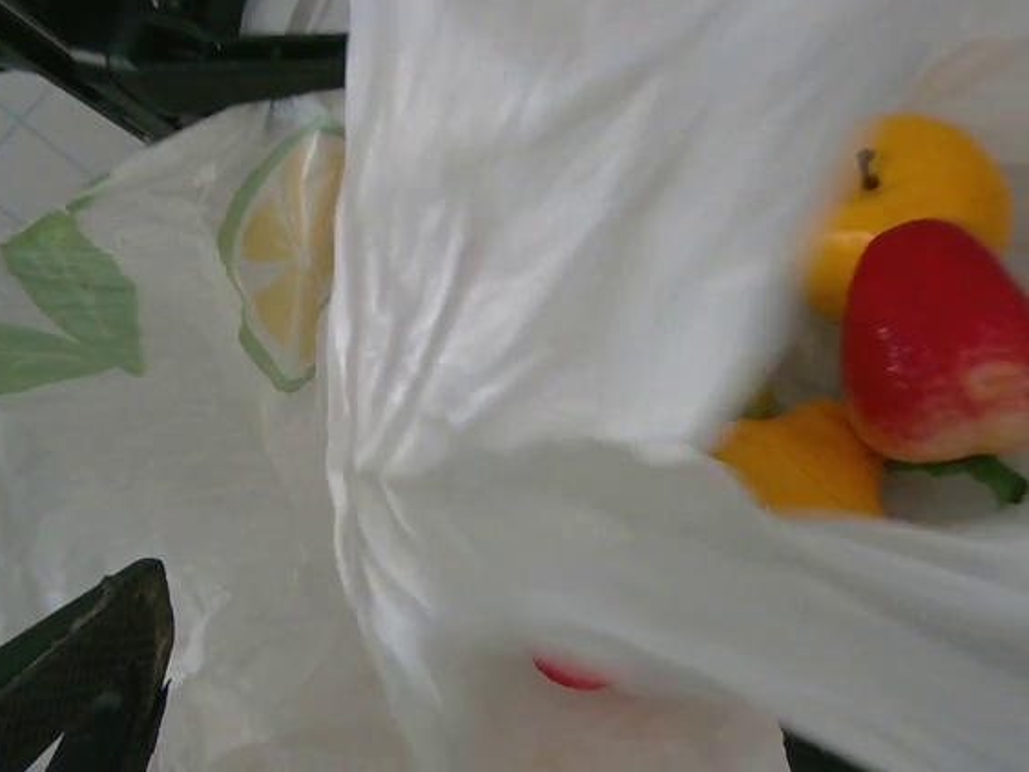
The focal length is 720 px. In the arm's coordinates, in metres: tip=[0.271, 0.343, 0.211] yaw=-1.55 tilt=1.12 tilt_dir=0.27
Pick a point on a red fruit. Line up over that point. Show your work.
Red fruit: pixel (938, 316)
Spot straight below the gripper: (732, 733)
Gap right in the picture: about 0.091 m
Gap up in the picture: about 0.098 m
Picture right, in the arm's axes = (cos(yaw), sin(yaw)) = (cos(-1.55), sin(-1.55)) = (0.021, -1.000)
Picture up, in the arm's axes = (-sin(yaw), cos(yaw)) = (1.000, 0.021)
Move = gap right * picture right + gap up * picture up = 0.091 * (0.021, -1.000) + 0.098 * (1.000, 0.021) = (0.100, -0.089) m
Goal = tip + move = (0.271, 0.343) + (0.100, -0.089) = (0.371, 0.254) m
Distance to move = sqrt(0.100^2 + (-0.089)^2) = 0.134 m
Already lined up (within 0.02 m)? 0.134 >= 0.02, so no
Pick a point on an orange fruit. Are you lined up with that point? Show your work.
Orange fruit: pixel (916, 168)
Spot straight below the gripper: (732, 733)
Gap right in the picture: about 0.105 m
Gap up in the picture: about 0.158 m
Picture right, in the arm's axes = (cos(yaw), sin(yaw)) = (cos(-1.55), sin(-1.55)) = (0.021, -1.000)
Picture up, in the arm's axes = (-sin(yaw), cos(yaw)) = (1.000, 0.021)
Move = gap right * picture right + gap up * picture up = 0.105 * (0.021, -1.000) + 0.158 * (1.000, 0.021) = (0.160, -0.102) m
Goal = tip + move = (0.271, 0.343) + (0.160, -0.102) = (0.431, 0.241) m
Distance to move = sqrt(0.160^2 + (-0.102)^2) = 0.190 m
Lined up (within 0.02 m)? 0.190 >= 0.02, so no
